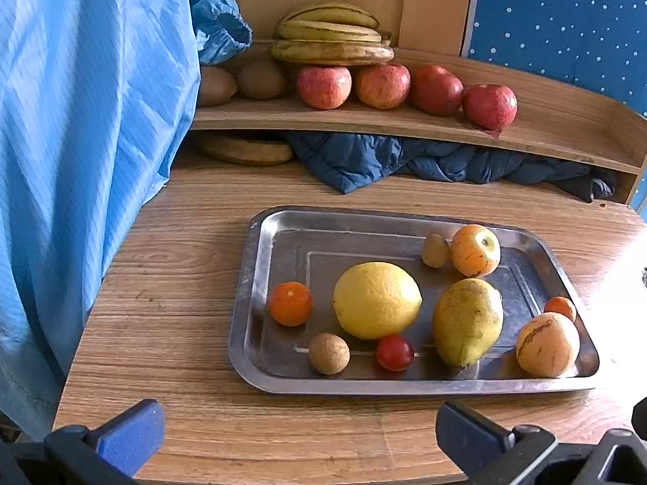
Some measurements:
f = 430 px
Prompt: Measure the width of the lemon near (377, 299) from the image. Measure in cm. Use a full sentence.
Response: The lemon near (377, 299) is approximately 6.4 cm in width.

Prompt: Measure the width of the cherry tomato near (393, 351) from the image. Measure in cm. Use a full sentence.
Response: The cherry tomato near (393, 351) is approximately 2.8 cm in width.

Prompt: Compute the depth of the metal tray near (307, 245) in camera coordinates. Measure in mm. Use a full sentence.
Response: The metal tray near (307, 245) lies at roughly 392 mm from the camera.

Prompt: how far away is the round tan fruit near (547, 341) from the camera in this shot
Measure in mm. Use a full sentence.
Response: The depth of the round tan fruit near (547, 341) is 288 mm.

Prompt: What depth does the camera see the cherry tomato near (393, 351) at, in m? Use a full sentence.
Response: Along the camera's viewing axis, the cherry tomato near (393, 351) is 0.300 m out.

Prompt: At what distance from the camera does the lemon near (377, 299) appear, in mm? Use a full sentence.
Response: In camera coordinates, the lemon near (377, 299) has a depth of 296 mm.

